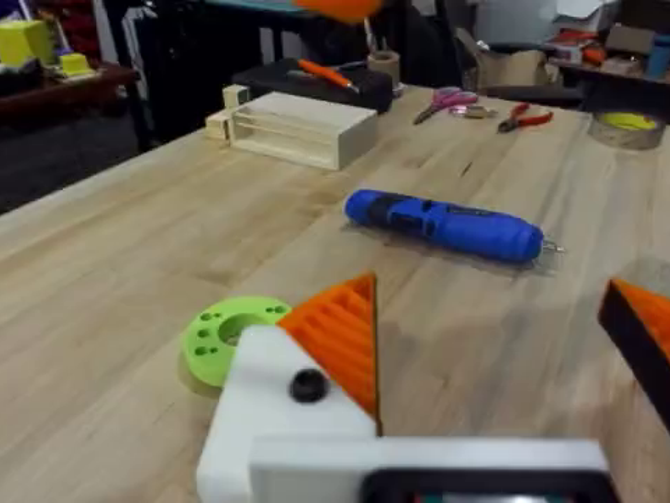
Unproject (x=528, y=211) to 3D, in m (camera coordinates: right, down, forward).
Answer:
(0.226, -0.047, 0.580)

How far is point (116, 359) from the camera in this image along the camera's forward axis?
0.402m

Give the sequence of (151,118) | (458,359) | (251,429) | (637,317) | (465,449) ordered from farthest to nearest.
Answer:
(151,118), (458,359), (637,317), (251,429), (465,449)

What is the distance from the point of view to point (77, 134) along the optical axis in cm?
328.5

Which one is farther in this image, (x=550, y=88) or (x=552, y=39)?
(x=552, y=39)

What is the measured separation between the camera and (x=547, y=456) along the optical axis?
0.099m

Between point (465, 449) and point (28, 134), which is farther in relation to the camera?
point (28, 134)

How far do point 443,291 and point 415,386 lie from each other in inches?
4.65

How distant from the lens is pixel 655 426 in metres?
0.329

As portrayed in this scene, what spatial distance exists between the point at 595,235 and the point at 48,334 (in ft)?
1.740

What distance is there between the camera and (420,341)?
0.406 metres

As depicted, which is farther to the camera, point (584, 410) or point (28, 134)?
point (28, 134)

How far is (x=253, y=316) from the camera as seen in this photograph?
41.1 cm

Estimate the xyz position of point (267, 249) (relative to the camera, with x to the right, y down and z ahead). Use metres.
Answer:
(-0.068, -0.002, 0.526)

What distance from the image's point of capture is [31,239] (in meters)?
0.554

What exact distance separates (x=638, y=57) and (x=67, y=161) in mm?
2868

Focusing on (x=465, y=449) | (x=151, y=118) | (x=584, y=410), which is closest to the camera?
(x=465, y=449)

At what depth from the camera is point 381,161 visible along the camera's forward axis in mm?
708

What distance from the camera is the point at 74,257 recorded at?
0.523 m

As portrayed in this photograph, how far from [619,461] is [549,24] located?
2.111m

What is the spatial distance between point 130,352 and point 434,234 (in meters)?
0.291

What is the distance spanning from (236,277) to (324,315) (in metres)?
0.331

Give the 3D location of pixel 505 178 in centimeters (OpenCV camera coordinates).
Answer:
(22.4, -9.6, 65.3)
